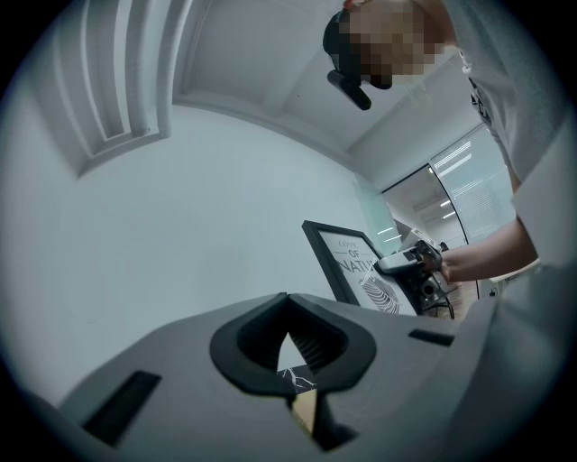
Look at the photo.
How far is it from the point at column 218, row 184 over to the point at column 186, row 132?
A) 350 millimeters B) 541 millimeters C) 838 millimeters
B
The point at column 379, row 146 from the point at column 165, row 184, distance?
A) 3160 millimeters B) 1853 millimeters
A
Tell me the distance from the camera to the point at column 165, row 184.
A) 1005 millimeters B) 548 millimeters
B
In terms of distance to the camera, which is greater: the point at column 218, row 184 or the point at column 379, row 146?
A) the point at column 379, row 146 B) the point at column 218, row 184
A
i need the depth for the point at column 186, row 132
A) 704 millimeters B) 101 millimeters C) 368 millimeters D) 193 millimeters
A
